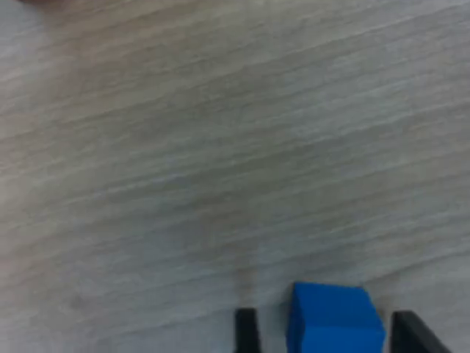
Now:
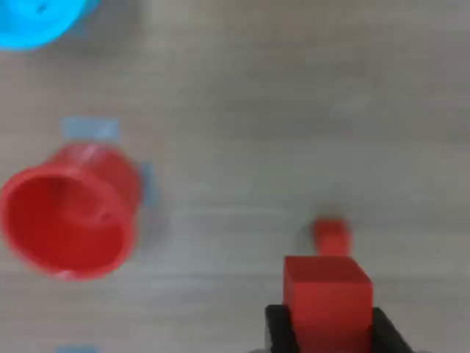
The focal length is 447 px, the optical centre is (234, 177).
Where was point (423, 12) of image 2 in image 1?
[92, 161]
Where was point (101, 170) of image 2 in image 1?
out of view
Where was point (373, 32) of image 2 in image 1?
[17, 223]
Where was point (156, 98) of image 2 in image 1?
out of view
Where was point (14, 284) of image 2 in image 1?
out of view
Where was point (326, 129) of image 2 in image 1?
out of view
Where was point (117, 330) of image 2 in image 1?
out of view
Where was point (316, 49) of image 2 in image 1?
out of view
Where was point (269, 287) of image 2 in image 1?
out of view
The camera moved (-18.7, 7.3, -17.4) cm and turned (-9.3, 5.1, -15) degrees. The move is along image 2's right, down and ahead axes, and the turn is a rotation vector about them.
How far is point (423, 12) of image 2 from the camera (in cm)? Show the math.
Same point in image 1: (92, 161)
Lens distortion: small
Corrected for the turn = (92, 161) rotated by (9.3, -5.1, 15) degrees = (62, 42)
Disparity in x = 62 - 423 = -361 px
Pixels from centre = 62 - 234 = -172 px
Depth = (focal length * move right - pixels from centre * move ahead) / disparity = (447 * (-18.7) - (-172) * (-17.4)) / (-361) = (-8358.9 - 2992.8) / (-361) = -11351.7 / (-361) = 31.4 cm
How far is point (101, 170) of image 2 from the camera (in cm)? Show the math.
Same point in image 1: out of view, so can't triangulate
Depth ≈ 33.4 cm
